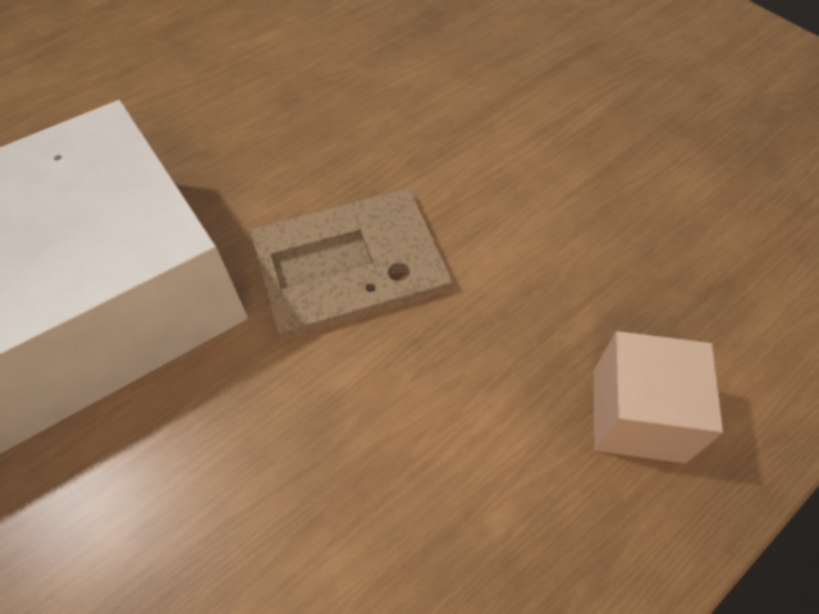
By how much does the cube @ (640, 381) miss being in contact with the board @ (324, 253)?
3.6 inches
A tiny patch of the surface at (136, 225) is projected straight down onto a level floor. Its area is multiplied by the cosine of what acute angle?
0 degrees
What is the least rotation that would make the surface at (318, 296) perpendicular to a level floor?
90 degrees
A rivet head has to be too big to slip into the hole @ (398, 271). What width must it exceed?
0.5 inches
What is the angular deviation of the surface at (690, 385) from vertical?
90 degrees
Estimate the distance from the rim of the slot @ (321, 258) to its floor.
0.3 inches
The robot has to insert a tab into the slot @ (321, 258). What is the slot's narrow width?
1.1 inches
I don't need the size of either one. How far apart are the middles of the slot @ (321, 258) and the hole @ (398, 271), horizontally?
1.8 inches
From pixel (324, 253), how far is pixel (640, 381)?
7.6 inches
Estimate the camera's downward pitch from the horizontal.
58 degrees
